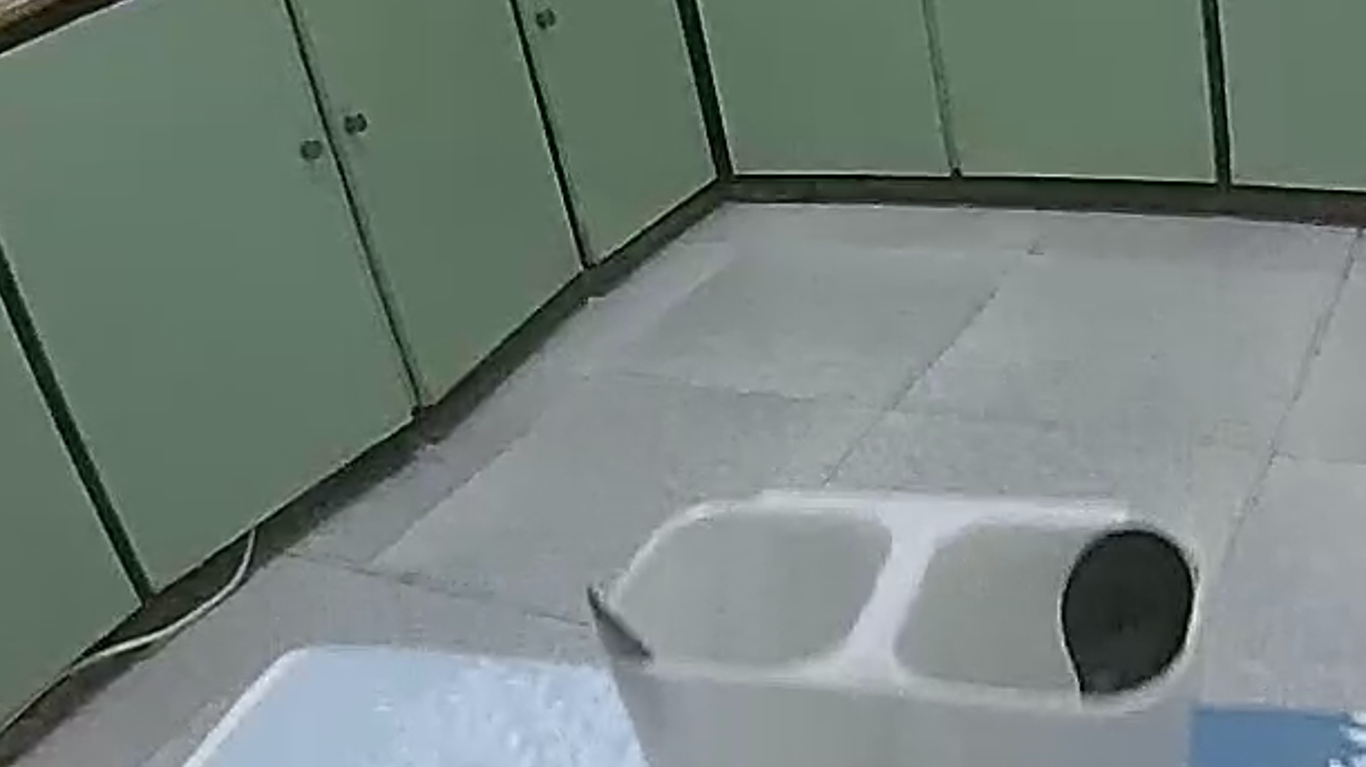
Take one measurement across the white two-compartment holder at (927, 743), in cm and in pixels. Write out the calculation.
Real size ≈ 13.9 cm
Endpoints: (633, 720), (1186, 764)
Apparent size = √((1186 − 633)² + (764 − 720)²) = 555 px
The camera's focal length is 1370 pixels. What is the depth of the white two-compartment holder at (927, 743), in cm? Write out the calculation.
Distance from the camera = focal length × real size ÷ apparent size = 1370 × 13.9 ÷ 555 = 34.3 cm
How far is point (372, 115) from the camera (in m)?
1.737
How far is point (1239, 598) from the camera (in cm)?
129.4
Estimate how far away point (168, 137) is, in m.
1.480
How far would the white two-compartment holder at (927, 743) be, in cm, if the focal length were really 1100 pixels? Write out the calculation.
Distance from the camera = focal length × real size ÷ apparent size = 1100 × 13.9 ÷ 555 = 27.5 cm
